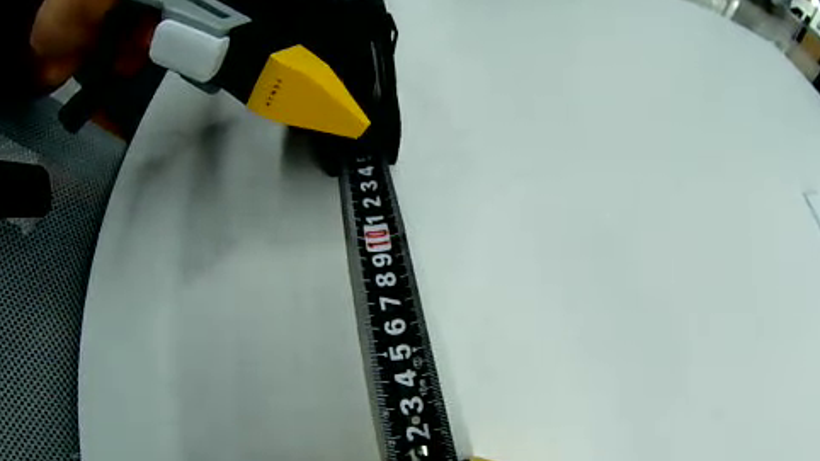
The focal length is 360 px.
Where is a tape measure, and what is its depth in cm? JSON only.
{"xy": [404, 385], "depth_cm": 11.8}
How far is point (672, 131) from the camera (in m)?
0.202
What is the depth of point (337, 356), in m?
0.143
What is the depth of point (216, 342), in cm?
14.5
